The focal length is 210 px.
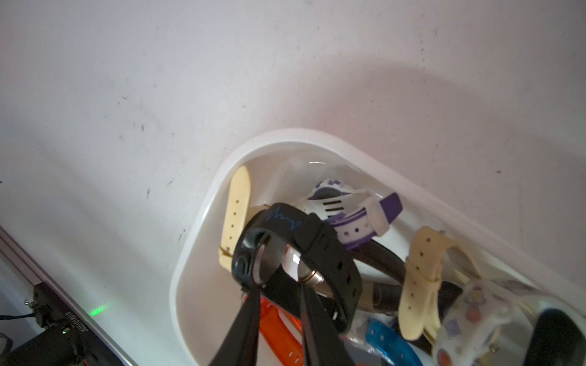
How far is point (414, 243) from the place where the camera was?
9.9 cm

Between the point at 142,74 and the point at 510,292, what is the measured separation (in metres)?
0.30

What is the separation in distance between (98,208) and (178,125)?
0.547ft

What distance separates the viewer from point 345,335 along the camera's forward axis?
67 mm

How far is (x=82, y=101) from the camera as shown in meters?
0.23

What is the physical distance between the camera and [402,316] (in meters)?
0.11

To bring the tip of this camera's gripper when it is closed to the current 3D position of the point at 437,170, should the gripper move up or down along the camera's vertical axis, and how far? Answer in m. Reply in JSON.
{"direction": "up", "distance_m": 0.058}

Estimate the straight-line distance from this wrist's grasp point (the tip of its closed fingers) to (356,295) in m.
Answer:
0.04

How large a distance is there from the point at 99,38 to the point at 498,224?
0.36m

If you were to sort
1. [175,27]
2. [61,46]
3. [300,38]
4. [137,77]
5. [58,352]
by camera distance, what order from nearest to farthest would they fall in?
[300,38] → [175,27] → [137,77] → [61,46] → [58,352]

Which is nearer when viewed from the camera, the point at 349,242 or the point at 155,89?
the point at 349,242

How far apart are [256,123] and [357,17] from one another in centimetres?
9.3

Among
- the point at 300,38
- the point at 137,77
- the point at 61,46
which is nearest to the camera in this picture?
the point at 300,38

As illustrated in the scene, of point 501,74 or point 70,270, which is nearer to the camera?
point 501,74

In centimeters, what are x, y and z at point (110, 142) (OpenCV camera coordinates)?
(-19.5, -4.1, 22.7)

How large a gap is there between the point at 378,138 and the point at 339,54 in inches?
2.26

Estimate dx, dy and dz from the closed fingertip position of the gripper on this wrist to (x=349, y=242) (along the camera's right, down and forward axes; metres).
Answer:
(0.032, -0.022, 0.011)

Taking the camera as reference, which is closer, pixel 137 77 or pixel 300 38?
pixel 300 38

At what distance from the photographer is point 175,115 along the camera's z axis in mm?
190

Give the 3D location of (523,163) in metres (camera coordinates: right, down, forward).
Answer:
(0.131, -0.010, 0.112)

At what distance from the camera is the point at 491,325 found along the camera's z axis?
88 mm

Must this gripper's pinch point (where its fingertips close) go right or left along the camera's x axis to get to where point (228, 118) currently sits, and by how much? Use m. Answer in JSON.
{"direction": "left", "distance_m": 0.049}

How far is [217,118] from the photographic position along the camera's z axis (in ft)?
0.57

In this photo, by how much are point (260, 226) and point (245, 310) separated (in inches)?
1.53

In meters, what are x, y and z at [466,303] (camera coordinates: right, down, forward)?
(0.086, 0.054, 0.097)

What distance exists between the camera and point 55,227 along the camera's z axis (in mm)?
299

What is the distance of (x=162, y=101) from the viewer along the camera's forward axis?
19.3cm
